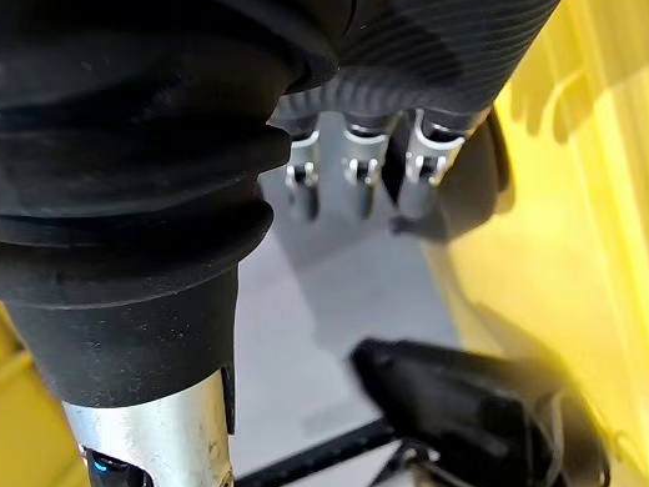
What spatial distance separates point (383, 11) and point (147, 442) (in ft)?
0.31

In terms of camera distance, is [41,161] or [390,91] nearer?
[41,161]

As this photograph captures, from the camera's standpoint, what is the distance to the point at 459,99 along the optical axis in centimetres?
10.0

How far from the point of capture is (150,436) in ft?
0.25

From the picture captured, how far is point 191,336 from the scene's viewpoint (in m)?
0.07

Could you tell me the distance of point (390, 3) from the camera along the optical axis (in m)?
0.07

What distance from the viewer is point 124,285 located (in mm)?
52

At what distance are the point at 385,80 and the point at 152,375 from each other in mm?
79

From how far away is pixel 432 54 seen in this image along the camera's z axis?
0.266ft

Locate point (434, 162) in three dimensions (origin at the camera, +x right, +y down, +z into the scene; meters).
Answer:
(0.046, -0.033, 0.161)

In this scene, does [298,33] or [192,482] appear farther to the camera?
[192,482]

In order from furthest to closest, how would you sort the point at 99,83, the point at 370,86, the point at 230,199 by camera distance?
the point at 370,86
the point at 230,199
the point at 99,83

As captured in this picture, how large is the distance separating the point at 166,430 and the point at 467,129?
127 mm

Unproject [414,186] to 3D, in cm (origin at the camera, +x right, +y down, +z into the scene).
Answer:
(4.1, -2.6, 17.6)

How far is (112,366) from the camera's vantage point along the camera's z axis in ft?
0.22

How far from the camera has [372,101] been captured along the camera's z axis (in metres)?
0.10

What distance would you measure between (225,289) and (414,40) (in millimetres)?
61

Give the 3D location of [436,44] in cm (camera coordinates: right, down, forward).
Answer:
(2.2, -4.0, 7.8)

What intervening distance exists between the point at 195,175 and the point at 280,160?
20mm

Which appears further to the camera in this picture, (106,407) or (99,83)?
(106,407)

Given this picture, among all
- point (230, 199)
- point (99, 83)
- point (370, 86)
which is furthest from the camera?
point (370, 86)

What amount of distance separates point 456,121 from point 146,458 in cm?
12.7

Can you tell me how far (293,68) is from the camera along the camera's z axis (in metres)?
0.06
